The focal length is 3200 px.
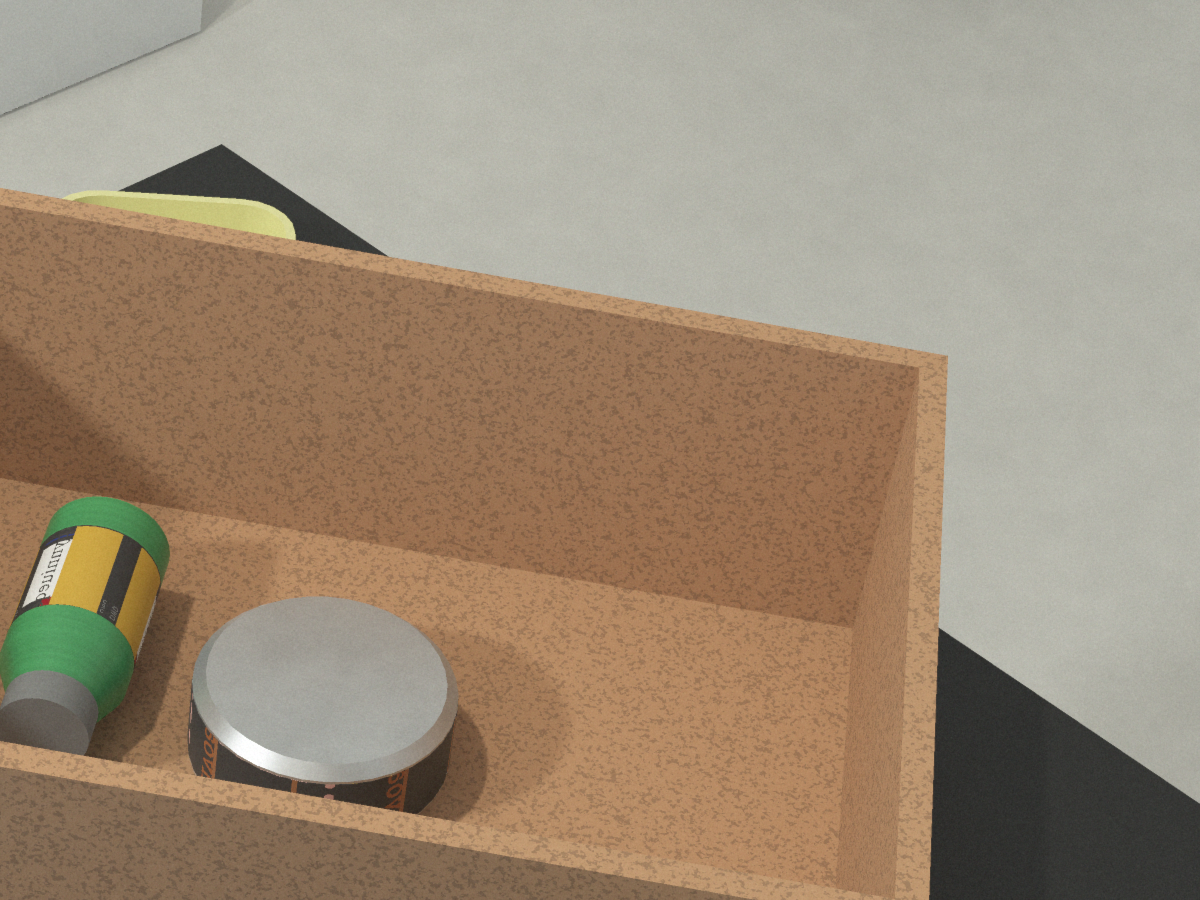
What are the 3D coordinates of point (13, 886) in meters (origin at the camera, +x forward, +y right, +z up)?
(0.885, -0.162, -0.121)

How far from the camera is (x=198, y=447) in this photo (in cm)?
110.7

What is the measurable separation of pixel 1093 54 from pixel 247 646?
187.8 centimetres

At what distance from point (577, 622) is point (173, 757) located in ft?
0.512

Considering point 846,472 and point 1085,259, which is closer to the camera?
point 846,472

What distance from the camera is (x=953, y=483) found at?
2.286 meters

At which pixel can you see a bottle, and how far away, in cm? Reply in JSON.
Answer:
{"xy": [80, 623], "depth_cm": 101.3}

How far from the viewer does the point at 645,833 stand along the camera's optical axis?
1.035 m

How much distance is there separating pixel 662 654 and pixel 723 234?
1.407m

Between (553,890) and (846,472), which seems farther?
(846,472)

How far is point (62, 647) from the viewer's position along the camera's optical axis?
1008 millimetres

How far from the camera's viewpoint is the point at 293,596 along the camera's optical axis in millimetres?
1099

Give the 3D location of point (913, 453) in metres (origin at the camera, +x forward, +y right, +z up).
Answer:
(1.024, 0.100, -0.001)

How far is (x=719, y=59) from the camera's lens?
8.810 feet

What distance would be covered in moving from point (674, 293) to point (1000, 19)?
0.549 meters

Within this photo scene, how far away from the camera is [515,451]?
109.3 cm

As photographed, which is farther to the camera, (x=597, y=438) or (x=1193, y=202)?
(x=1193, y=202)

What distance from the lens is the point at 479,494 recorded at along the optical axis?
3.631ft
